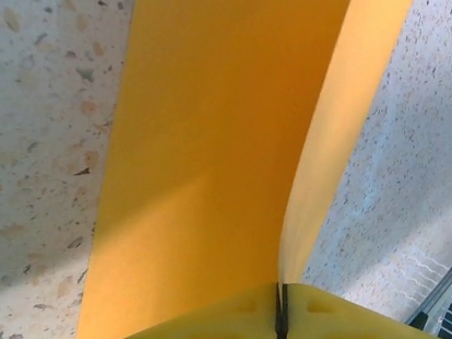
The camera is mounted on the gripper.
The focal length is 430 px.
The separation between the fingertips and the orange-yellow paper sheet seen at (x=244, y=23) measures sixty-seven millimetres.
